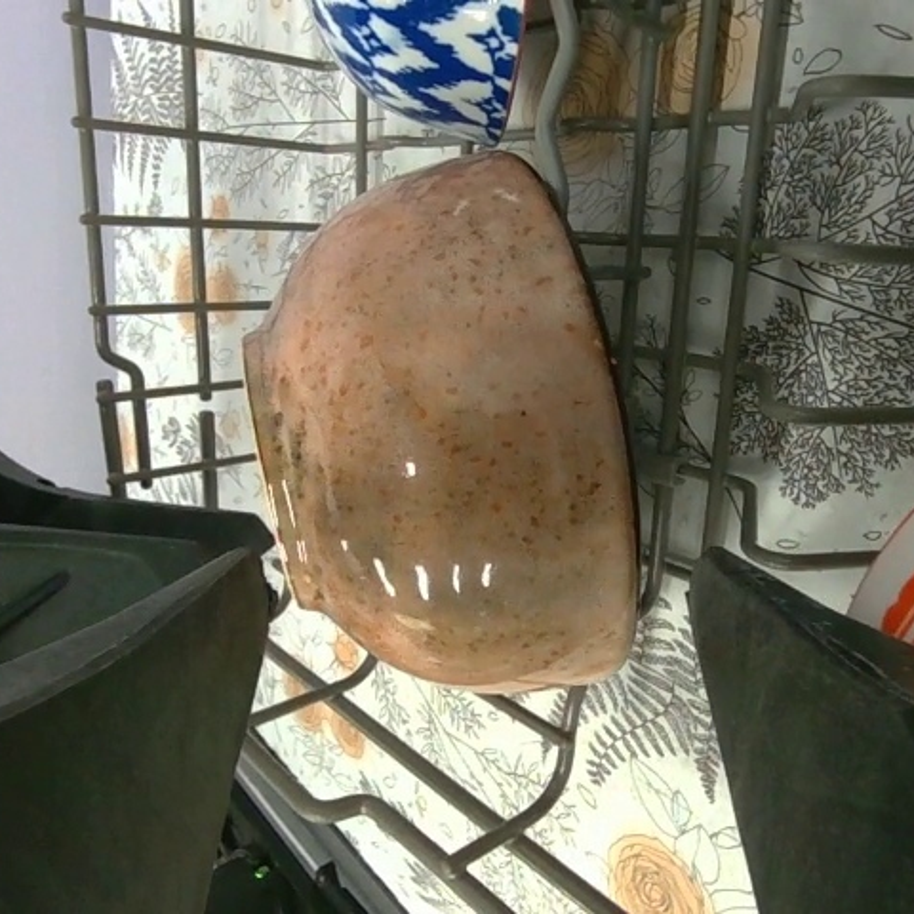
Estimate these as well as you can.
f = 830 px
Prompt: Checking: how far is the brown bowl seen at 437,414 from my camera right now (mm)? No need to be exact.
Response: 144

Prompt: What's the physical length of the brown bowl seen at 437,414 (mm)? No need to be exact.
Response: 108

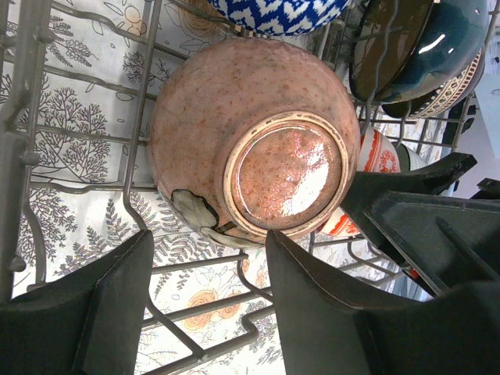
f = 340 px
Prompt: Checking: how far is the brown bowl seen at 254,138 from my camera right now (mm)? No need to be exact.
Response: 154

